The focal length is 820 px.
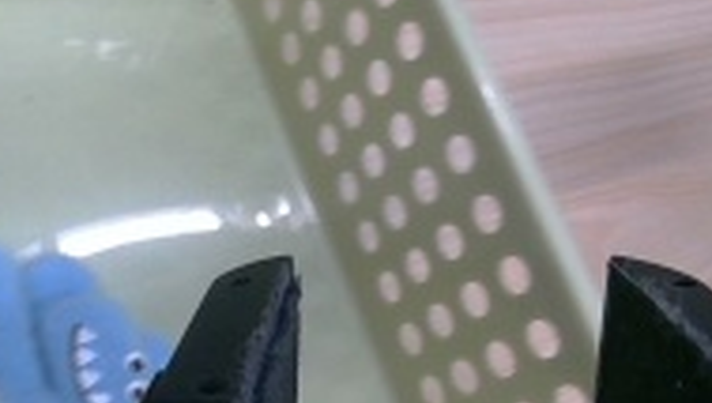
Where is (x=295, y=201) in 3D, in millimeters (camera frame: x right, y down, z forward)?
(-17, 0, 243)

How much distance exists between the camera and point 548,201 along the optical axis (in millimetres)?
172

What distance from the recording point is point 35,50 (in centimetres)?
23.2

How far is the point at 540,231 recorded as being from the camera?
17.0 centimetres

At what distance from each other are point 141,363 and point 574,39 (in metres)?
0.218

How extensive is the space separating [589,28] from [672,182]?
7.1 centimetres

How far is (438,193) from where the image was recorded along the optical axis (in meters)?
0.195

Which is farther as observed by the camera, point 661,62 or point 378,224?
point 661,62

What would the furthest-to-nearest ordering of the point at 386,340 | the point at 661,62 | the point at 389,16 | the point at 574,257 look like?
the point at 661,62 → the point at 386,340 → the point at 389,16 → the point at 574,257

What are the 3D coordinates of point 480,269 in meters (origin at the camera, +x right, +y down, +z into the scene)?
(0.029, 0.016, 0.187)

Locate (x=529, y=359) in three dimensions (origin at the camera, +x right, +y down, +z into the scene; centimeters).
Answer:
(3.9, 3.5, 17.8)

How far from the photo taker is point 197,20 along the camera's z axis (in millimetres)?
257

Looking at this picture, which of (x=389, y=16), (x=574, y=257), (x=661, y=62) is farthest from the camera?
(x=661, y=62)

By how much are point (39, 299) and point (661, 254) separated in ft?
0.699

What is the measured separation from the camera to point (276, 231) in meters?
0.237

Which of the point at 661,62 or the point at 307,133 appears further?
the point at 661,62

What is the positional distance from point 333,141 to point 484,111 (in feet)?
0.202

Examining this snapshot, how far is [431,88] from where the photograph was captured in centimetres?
19.1

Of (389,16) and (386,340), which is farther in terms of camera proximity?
(386,340)

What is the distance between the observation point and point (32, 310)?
187mm

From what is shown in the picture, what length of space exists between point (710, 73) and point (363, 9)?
20.8 centimetres

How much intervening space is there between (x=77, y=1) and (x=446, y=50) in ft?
0.388

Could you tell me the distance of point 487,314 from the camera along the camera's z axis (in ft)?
0.613
